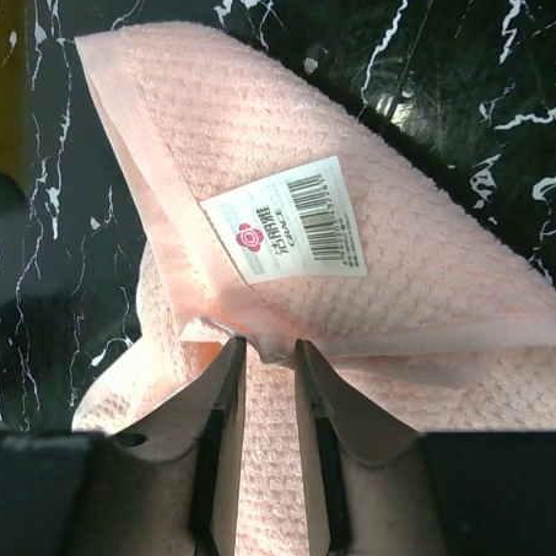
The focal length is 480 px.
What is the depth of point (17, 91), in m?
0.224
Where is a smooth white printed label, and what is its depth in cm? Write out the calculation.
Location: (287, 225)
Edges: (268, 177), (296, 275)
Size in the image = sqrt((296 - 268)^2 + (275 - 177)^2) = 102 px
Physical size ≈ 2.8 cm
Depth = focal length * physical size / size in the image = 480 * 2.8 / 102 = 13.2 cm
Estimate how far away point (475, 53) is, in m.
0.116
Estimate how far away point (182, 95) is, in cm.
13.5
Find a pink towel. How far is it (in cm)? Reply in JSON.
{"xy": [454, 335], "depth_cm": 12.1}
